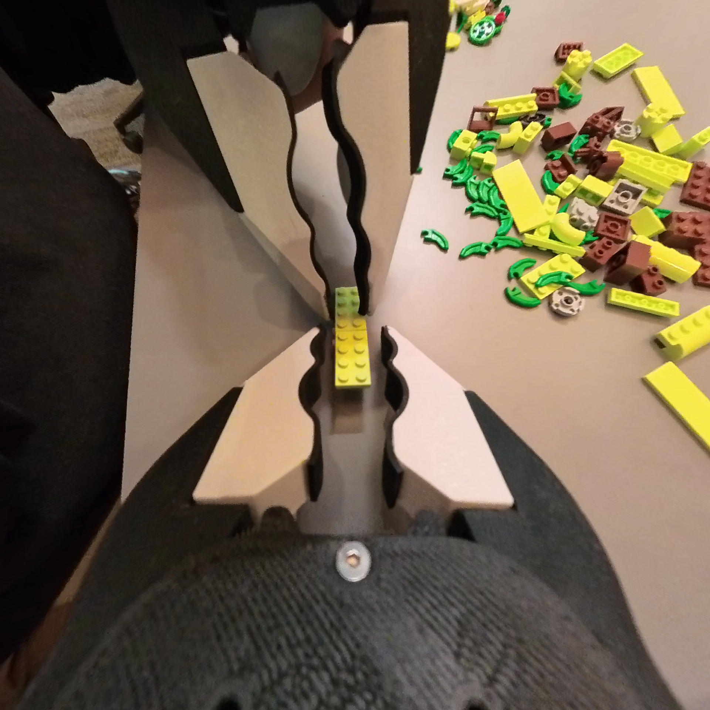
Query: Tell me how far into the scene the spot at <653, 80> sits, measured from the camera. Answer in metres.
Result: 0.207
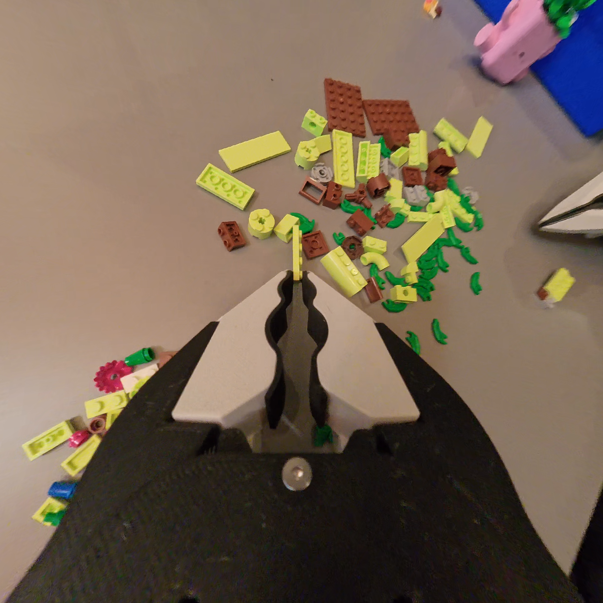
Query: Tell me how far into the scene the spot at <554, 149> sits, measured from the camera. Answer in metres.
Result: 0.282
